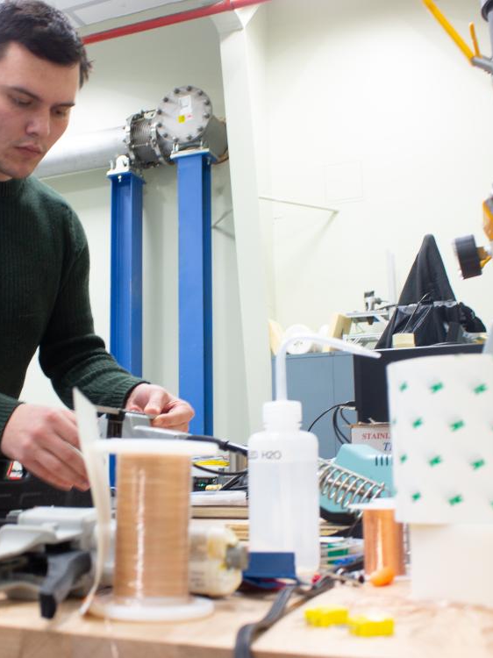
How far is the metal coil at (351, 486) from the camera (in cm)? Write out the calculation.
Opposite edges: (318, 461), (386, 492)
True span ≈ 9.5 cm
Span in the image = sqrt((386 - 318)^2 + (492 - 461)^2) = 75 px
Focal length ≈ 720 px
Distance from the camera = focal length * true span / span in the image = 720 * 9.5 / 75 = 91.2 cm
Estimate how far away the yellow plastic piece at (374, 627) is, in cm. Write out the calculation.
Opposite edges: (348, 625), (394, 628)
True span ≈ 2.6 cm
Span in the image = sqrt((394 - 348)^2 + (628 - 625)^2) = 46 px
Distance from the camera = focal length * true span / span in the image = 720 * 2.6 / 46 = 40.7 cm
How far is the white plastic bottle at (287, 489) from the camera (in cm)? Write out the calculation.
Opposite edges: (295, 400), (298, 576)
True span ≈ 15.8 cm
Span in the image = sqrt((298 - 295)^2 + (576 - 400)^2) = 176 px
Distance from the camera = focal length * true span / span in the image = 720 * 15.8 / 176 = 64.6 cm
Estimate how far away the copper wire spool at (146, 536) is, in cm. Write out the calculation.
Opposite edges: (153, 453), (150, 599)
True span ≈ 9.5 cm
Span in the image = sqrt((153 - 150)^2 + (599 - 453)^2) = 146 px
Distance from the camera = focal length * true span / span in the image = 720 * 9.5 / 146 = 46.8 cm
